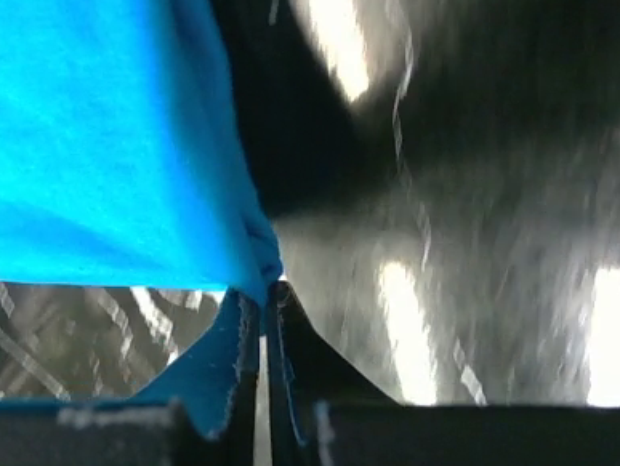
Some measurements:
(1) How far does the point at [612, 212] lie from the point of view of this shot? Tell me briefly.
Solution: 12.4 centimetres.
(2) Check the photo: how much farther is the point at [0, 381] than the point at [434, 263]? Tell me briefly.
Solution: Around 15.0 centimetres, I think.
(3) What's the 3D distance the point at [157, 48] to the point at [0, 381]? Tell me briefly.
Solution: 24.0 centimetres
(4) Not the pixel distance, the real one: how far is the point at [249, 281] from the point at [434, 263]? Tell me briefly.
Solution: Straight line: 4.4 centimetres.
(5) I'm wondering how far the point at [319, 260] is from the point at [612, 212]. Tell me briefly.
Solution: Approximately 6.9 centimetres.
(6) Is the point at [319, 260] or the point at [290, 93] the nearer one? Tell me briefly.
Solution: The closer one is the point at [290, 93].
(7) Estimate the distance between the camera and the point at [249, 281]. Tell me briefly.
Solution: About 13.8 centimetres from the camera.
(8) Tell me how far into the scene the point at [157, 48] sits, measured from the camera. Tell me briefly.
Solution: The point at [157, 48] sits about 12.2 centimetres away.
